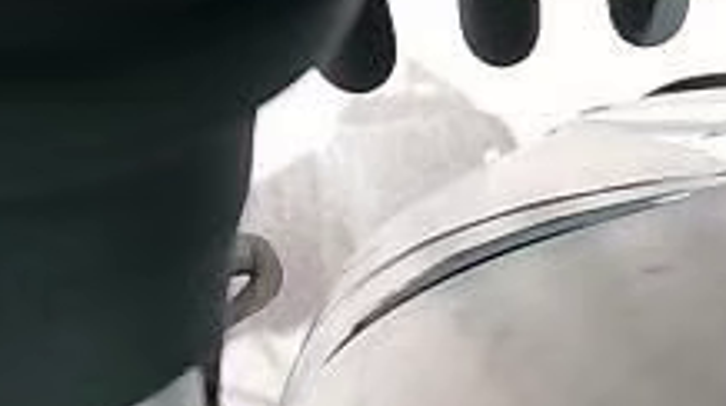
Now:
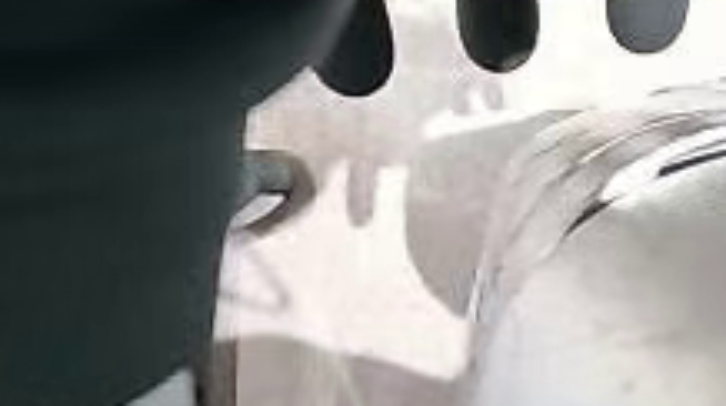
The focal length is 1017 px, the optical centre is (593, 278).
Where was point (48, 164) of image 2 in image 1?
on the gripper
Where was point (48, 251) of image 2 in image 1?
on the gripper
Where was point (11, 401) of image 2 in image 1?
on the gripper
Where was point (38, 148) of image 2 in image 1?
on the gripper
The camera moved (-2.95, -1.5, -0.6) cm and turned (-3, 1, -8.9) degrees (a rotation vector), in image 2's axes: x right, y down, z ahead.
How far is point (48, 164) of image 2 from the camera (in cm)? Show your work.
Match in image 1: it moves with the camera, so can't triangulate
Depth ≈ 5.0 cm
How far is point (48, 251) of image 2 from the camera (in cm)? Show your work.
Match in image 1: it moves with the camera, so can't triangulate
Depth ≈ 5.3 cm
